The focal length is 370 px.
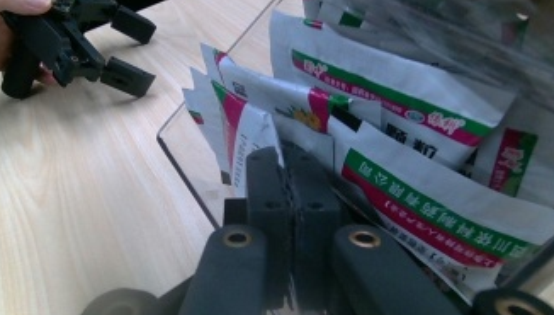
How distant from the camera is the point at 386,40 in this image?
0.367 feet

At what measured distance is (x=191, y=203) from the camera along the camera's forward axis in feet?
0.755

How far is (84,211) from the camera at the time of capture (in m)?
0.233

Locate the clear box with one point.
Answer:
(179, 133)

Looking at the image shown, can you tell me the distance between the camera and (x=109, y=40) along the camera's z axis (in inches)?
15.44

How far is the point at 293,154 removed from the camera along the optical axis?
0.106m

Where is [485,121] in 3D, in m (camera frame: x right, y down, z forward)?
(0.050, -0.009, 0.093)

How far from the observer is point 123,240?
21.6cm

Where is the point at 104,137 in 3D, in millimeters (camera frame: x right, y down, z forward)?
(-137, -16, 282)

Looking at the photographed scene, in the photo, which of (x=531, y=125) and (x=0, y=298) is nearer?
(x=531, y=125)

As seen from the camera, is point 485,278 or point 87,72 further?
point 87,72

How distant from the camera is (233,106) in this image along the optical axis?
129mm

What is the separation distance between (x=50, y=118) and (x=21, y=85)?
0.051m

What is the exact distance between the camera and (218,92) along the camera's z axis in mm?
138

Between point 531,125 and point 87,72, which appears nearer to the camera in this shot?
point 531,125

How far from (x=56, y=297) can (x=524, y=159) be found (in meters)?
0.222

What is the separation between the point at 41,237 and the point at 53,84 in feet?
0.599

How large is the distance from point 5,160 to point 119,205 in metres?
0.124
